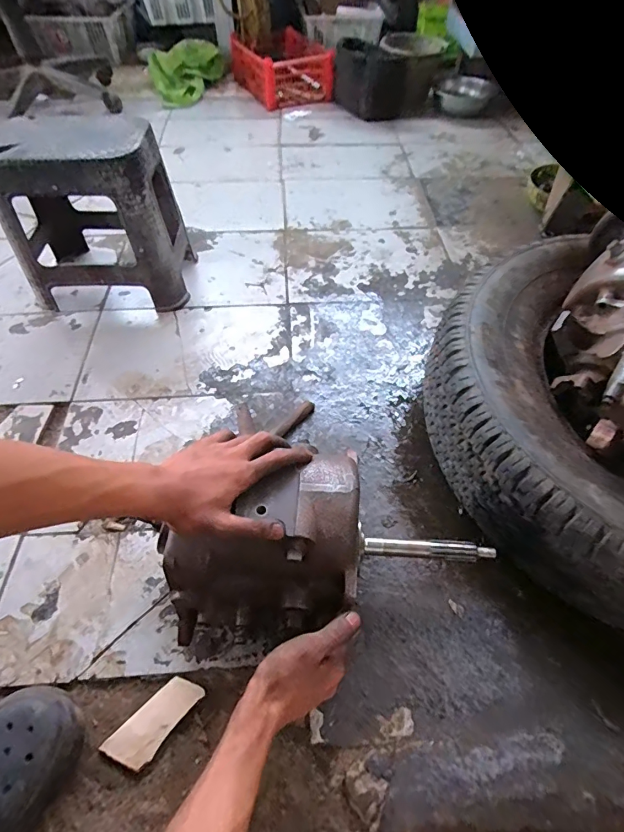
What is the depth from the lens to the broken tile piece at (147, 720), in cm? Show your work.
Opposite edges: (115, 762), (198, 684)
Physical size across the line of sight ≈ 13.2 cm
Size in pixels = √((198 − 115)² + (762 − 684)²) = 114 px
Focal length ≈ 440 px
Depth = focal length × physical size ÷ size in pixels = 440 × 13.2 ÷ 114 = 50.9 cm
